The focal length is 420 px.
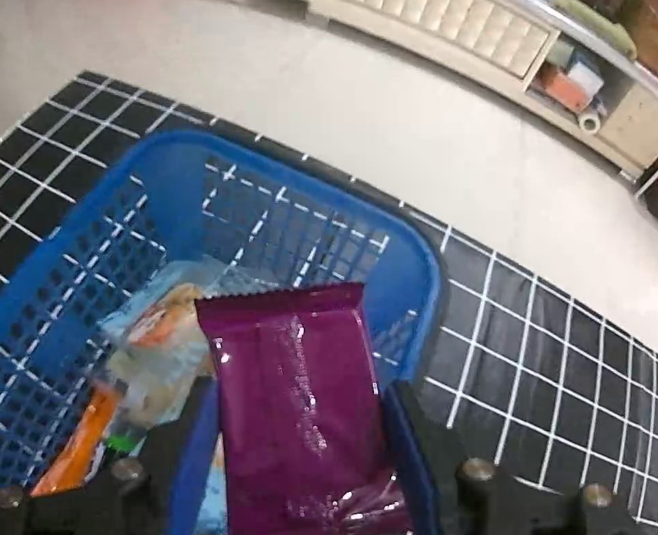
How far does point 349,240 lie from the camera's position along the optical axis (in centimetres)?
22.5

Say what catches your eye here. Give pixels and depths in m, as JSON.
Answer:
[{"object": "blue plastic basket", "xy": [40, 296], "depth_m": 0.164}, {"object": "shiny purple snack packet", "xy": [293, 397], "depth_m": 0.110}]

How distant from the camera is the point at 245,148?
0.683 ft

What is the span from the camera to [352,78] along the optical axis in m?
1.201

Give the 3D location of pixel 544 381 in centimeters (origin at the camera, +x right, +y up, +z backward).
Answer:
(19.0, -9.8, -32.3)

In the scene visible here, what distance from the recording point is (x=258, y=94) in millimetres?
1085

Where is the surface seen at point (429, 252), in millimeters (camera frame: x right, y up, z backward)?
(49, 7, -199)

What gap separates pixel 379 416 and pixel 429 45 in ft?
4.728

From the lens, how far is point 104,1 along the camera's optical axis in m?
1.259

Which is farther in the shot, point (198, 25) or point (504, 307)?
point (198, 25)

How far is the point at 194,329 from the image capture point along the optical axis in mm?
201

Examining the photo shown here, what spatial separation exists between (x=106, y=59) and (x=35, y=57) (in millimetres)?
303

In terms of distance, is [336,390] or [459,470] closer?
[459,470]

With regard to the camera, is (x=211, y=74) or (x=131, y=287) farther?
(x=211, y=74)

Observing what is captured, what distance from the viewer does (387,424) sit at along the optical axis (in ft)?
0.349

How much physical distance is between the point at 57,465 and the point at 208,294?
148 mm

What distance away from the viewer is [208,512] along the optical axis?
179mm

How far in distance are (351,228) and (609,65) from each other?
149.0 cm
